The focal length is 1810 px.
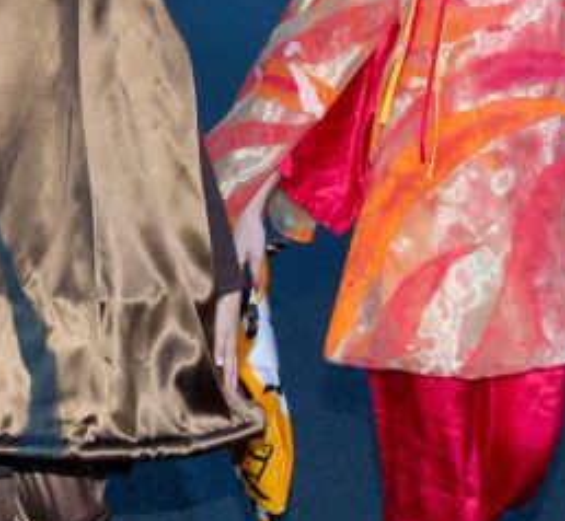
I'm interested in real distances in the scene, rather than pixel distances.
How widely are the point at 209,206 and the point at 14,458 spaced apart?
20.8 inches

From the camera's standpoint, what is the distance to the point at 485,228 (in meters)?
3.26

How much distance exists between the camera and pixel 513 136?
10.7 feet

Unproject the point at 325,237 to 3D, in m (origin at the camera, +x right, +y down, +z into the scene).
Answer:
(0.19, -0.10, 7.96)

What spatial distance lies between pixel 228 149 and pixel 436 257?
1.51 ft

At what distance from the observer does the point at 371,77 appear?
3.47m

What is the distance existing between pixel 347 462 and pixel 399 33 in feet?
6.24

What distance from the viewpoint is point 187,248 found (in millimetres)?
2970

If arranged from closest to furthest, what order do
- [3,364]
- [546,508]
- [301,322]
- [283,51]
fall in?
[3,364], [283,51], [546,508], [301,322]

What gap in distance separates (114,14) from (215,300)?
0.50 meters

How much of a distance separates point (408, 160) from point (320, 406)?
2339 millimetres

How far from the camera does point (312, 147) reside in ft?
11.9

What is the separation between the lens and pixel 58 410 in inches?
112

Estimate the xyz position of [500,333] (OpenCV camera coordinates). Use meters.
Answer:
(0.39, 0.13, 3.25)

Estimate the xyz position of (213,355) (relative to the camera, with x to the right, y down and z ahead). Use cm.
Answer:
(-12, 16, 308)

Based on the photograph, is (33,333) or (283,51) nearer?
(33,333)

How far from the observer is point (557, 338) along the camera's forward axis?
3284mm

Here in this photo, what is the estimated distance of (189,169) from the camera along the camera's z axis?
2986 millimetres

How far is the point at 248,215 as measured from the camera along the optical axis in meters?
3.39

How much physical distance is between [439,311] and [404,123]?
0.35 m

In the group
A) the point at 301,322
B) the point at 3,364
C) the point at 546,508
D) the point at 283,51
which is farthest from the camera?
the point at 301,322

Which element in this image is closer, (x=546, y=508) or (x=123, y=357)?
(x=123, y=357)

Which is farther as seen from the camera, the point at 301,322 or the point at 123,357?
the point at 301,322
